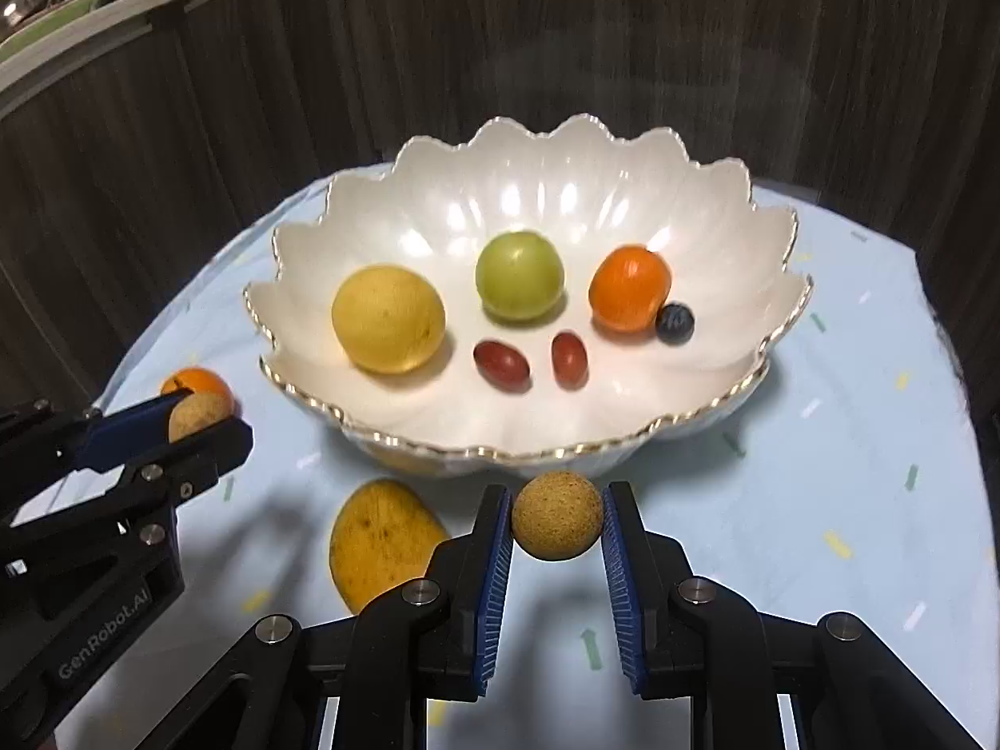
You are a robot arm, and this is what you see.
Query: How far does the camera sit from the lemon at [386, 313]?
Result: about 212 millimeters
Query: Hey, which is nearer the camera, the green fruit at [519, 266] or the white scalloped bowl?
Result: the green fruit
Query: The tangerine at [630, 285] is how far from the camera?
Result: about 234 millimeters
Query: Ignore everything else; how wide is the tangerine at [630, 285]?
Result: about 36 millimeters
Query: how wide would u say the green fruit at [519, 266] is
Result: about 46 millimeters
